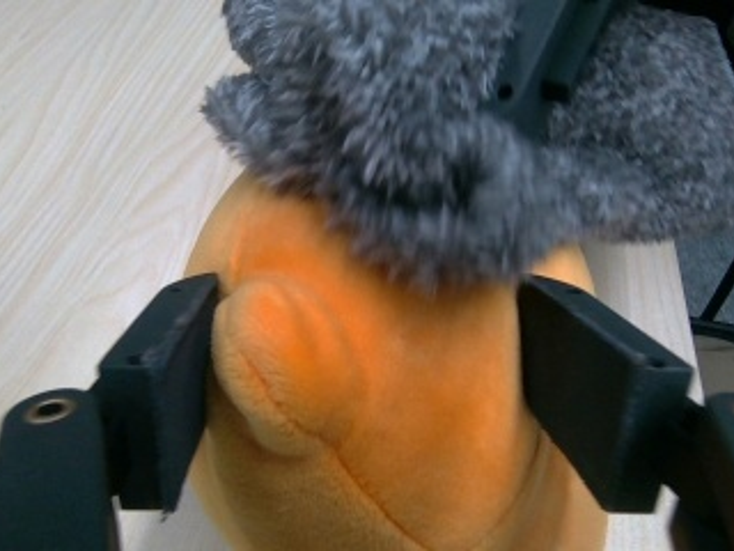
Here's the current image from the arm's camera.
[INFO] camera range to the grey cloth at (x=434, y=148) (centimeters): 9
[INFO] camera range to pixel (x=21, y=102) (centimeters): 30
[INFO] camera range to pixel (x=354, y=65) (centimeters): 9
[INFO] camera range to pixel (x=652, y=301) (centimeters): 22
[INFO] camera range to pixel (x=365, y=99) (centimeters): 9
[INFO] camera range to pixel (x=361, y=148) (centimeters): 9
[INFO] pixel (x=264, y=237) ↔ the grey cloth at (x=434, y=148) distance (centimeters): 3
